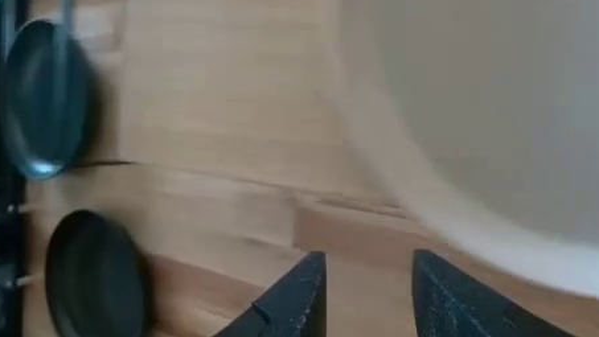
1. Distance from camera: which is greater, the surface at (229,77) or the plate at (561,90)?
surface at (229,77)
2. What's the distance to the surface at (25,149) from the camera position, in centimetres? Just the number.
59.7
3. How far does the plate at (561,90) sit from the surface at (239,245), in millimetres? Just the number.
330
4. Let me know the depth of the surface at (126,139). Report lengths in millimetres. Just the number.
279
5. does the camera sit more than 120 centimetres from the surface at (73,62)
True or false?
False.
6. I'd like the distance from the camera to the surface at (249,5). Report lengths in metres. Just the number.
0.223
